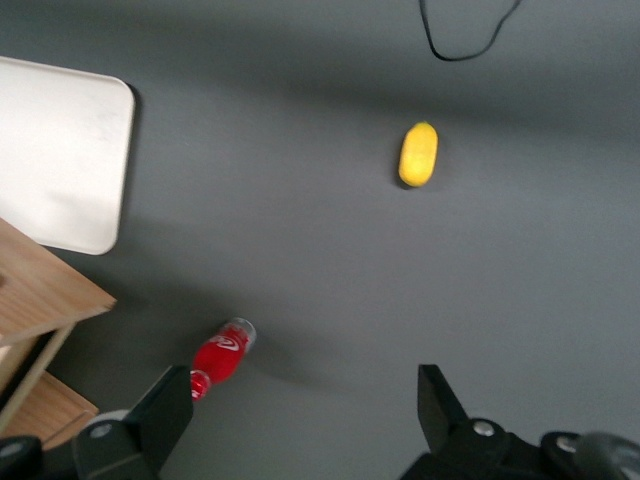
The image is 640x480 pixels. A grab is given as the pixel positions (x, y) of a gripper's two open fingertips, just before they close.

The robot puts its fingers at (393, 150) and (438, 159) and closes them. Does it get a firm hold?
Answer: Yes

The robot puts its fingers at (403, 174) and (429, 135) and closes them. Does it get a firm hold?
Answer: No

